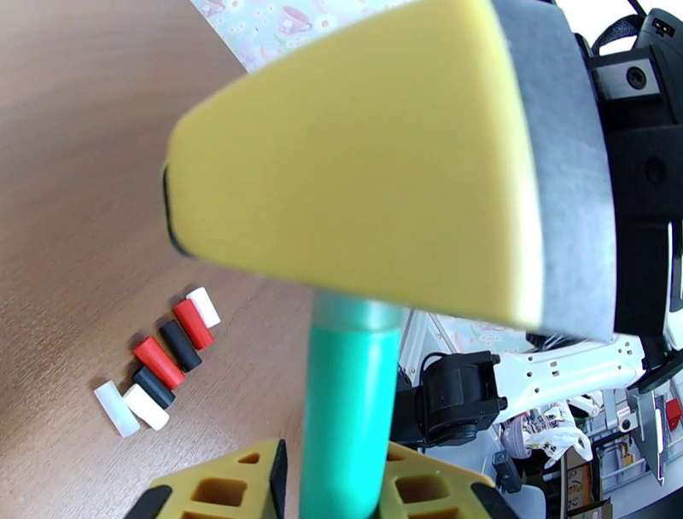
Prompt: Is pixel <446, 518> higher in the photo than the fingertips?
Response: No.

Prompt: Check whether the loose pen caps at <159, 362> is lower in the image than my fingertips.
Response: No.

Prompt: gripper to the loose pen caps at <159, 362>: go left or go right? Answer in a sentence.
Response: The lateral correction needed for the loose pen caps at <159, 362> is to the left.

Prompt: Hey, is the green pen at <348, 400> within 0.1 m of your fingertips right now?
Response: Yes

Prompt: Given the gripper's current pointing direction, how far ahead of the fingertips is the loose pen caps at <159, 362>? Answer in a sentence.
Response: Looking down the gripper's axis, the fingertips are behind the loose pen caps at <159, 362> by 0.109 m.

